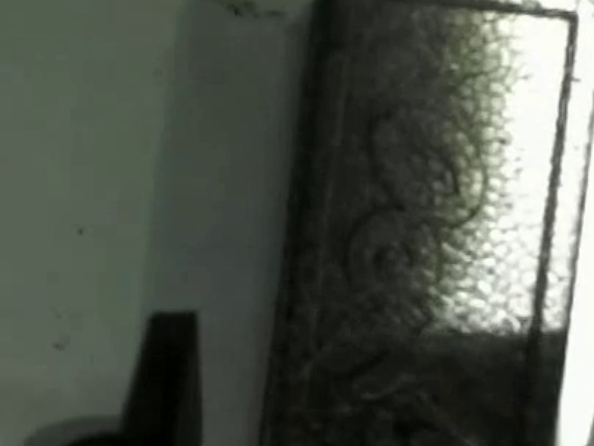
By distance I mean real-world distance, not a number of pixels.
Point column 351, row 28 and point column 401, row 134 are 2.2 cm apart.
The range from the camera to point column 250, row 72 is 21.8 cm.
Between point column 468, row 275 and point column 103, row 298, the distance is 7.6 cm.
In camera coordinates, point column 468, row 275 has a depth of 19.7 cm.
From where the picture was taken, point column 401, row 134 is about 20.0 cm away.
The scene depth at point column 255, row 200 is 21.9 cm.
